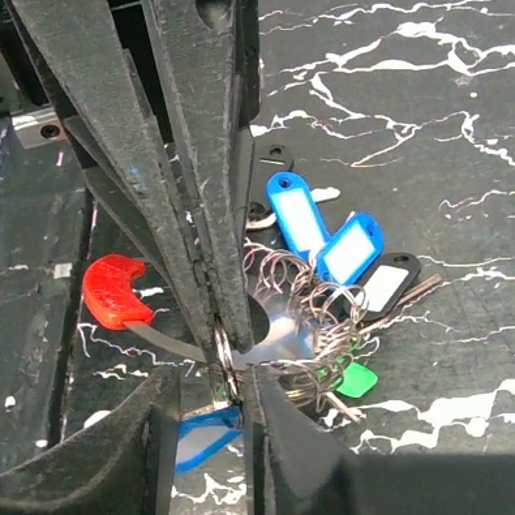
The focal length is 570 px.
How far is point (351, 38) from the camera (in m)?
0.33
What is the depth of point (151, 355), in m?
0.28
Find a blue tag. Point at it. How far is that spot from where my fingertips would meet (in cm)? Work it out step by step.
Where the fingertips would meet: at (208, 376), depth: about 14.9 cm
Blue tag: at (304, 231), depth: about 26.7 cm
Ahead = object depth - fingertip depth = 26.7 - 14.9 = 11.8 cm
Right of the fingertips: about 3.9 cm
Down from the fingertips: about -5.4 cm
Straight-line distance = sqrt(ahead^2 + right^2 + down^2) = sqrt(11.8^2 + 3.9^2 + (-5.4)^2) = 13.6 cm
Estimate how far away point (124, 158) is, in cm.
12.6
